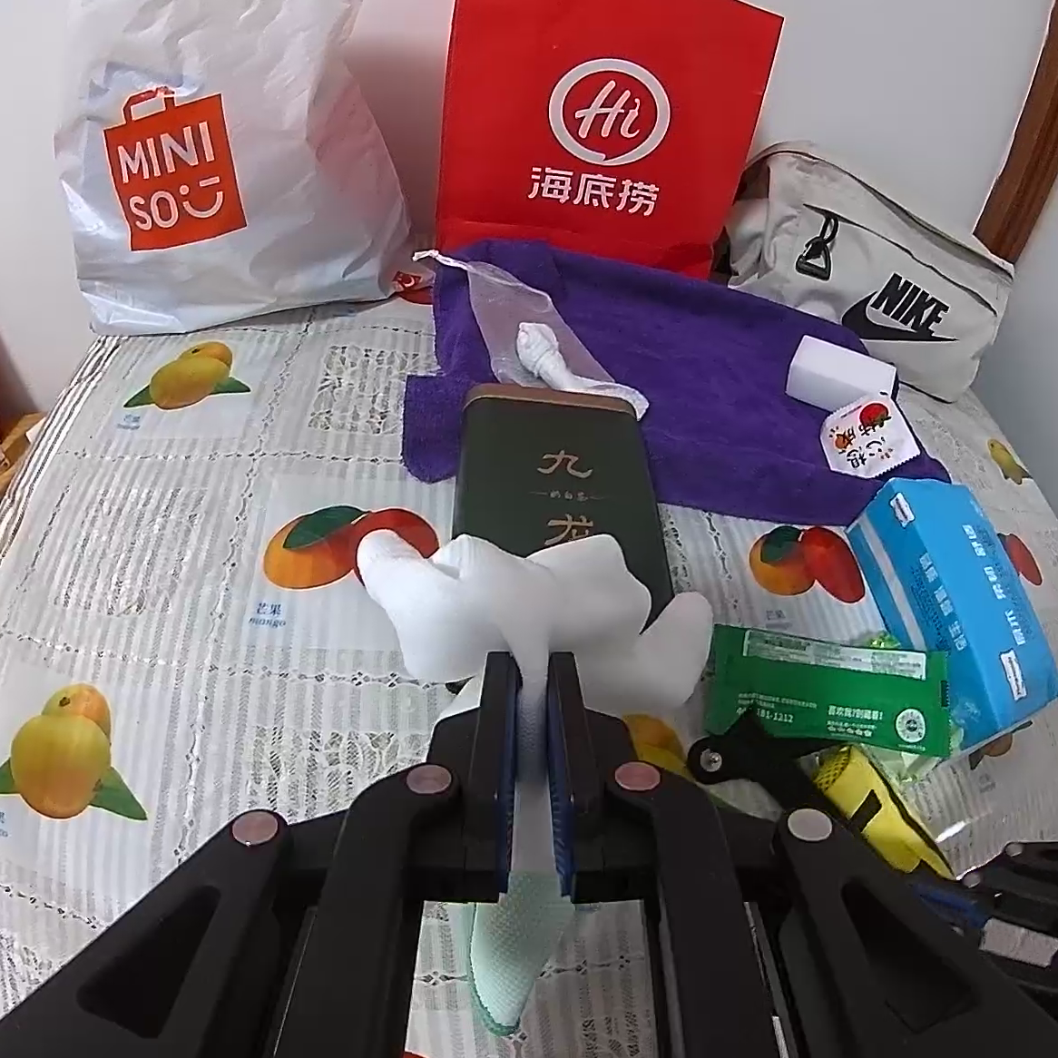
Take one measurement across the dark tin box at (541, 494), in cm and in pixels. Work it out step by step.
True size: about 7.8 cm
Edges: (455, 482), (658, 512)
Size in pixels = sqrt((658 - 455)^2 + (512 - 482)^2) = 205 px
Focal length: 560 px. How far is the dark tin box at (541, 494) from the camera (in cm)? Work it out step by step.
Distance = focal length * true size / size in pixels = 560 * 7.8 / 205 = 21.3 cm
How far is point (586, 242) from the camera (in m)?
0.390
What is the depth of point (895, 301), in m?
0.395
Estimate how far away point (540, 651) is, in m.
0.120
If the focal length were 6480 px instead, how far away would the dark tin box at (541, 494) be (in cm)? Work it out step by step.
Distance = focal length * true size / size in pixels = 6480 * 7.8 / 205 = 246.6 cm
